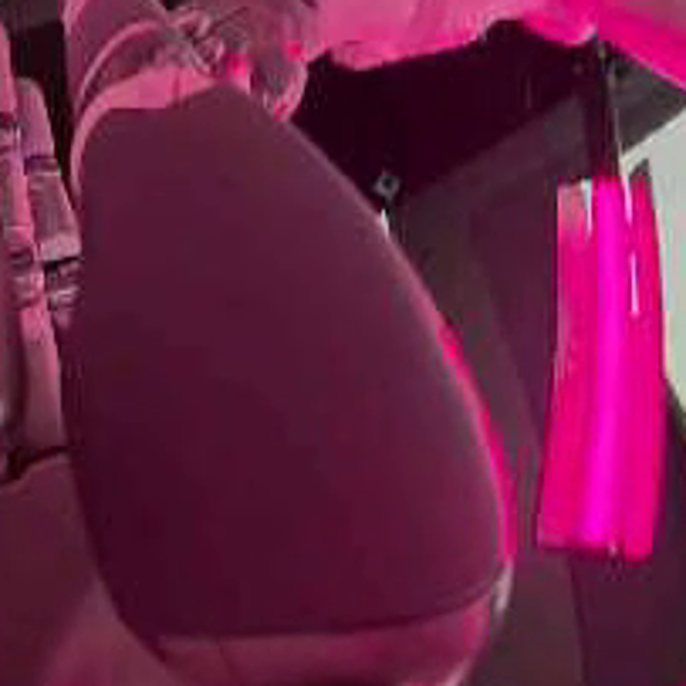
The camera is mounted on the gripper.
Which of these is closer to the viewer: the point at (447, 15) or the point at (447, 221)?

Going with the point at (447, 15).

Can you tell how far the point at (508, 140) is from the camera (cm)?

The point at (508, 140) sits about 237.0 cm away.

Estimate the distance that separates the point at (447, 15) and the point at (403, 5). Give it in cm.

The distance is about 5.2 cm.

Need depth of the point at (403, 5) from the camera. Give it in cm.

Roughly 37.0 cm.

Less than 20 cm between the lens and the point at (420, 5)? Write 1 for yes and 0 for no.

0

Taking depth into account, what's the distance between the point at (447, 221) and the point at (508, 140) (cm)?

Just about 47.8 cm.

